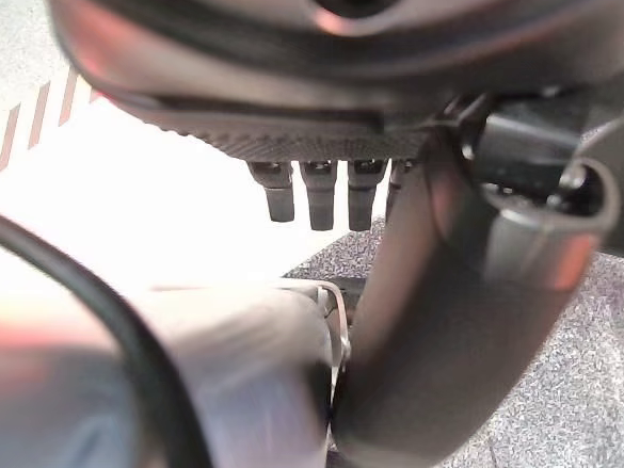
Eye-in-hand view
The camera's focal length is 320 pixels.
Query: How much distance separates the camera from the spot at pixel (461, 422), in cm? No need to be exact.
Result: 8 centimeters.
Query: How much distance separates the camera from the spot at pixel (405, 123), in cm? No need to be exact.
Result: 6 centimeters.
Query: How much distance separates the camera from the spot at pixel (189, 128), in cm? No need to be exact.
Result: 7 centimeters.
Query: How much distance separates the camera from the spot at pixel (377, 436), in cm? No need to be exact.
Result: 9 centimeters.
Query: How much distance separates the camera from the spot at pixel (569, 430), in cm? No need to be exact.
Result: 46 centimeters.
